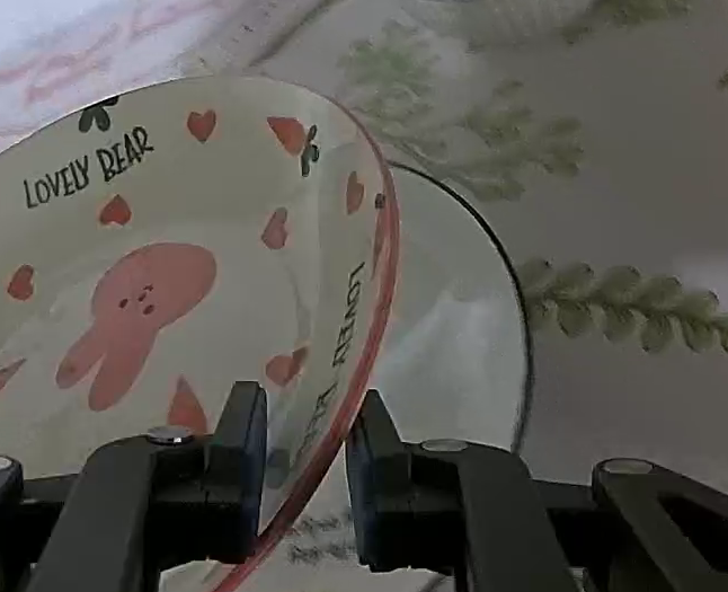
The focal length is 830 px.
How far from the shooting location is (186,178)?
22.1cm

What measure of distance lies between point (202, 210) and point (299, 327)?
0.194 feet

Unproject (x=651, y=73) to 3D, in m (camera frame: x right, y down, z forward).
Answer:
(0.121, -0.090, 0.325)

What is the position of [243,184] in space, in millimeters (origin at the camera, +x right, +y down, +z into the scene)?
(-30, -28, 210)

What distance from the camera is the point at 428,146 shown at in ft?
1.173

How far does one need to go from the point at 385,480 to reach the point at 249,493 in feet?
0.055

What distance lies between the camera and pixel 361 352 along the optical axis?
0.136 m

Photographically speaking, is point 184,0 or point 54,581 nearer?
point 54,581

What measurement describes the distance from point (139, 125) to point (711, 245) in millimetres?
196

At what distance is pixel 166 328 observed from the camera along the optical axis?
0.651 ft

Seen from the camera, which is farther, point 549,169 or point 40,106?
point 40,106

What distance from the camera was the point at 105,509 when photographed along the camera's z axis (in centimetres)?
8.0

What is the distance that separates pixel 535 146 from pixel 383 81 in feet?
0.301

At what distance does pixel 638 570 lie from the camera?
7.7 cm

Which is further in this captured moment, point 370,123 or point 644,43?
point 370,123

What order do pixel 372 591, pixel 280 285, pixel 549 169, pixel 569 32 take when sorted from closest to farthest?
pixel 280 285
pixel 372 591
pixel 549 169
pixel 569 32

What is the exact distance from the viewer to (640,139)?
31.3cm

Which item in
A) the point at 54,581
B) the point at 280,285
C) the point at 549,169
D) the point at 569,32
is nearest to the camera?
the point at 54,581

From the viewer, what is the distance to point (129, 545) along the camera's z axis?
7.3 centimetres

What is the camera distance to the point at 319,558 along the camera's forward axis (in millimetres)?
283

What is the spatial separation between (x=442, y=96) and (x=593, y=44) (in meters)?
0.073

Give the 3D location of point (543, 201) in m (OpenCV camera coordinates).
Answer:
(0.070, -0.036, 0.319)

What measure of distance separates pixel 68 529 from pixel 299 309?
0.349ft
